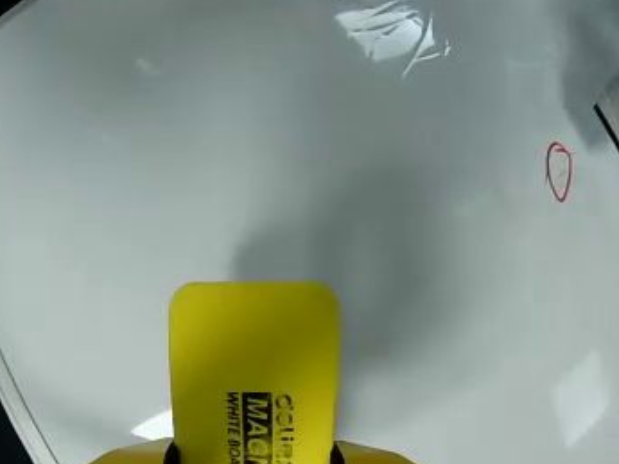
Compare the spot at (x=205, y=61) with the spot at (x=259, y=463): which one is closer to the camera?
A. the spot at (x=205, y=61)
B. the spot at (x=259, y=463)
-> B
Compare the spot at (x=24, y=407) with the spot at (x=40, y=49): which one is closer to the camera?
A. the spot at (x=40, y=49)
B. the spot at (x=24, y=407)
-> B
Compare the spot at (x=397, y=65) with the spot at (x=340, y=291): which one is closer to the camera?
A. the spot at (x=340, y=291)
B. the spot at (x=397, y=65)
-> A
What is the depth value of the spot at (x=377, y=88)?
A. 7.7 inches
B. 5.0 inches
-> A
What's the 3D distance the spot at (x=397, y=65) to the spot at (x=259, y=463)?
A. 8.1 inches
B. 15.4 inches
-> A
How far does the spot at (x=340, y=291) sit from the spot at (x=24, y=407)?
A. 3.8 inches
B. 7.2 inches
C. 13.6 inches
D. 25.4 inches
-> B
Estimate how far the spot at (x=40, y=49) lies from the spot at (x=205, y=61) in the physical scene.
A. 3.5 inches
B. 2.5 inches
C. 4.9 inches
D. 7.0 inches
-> C
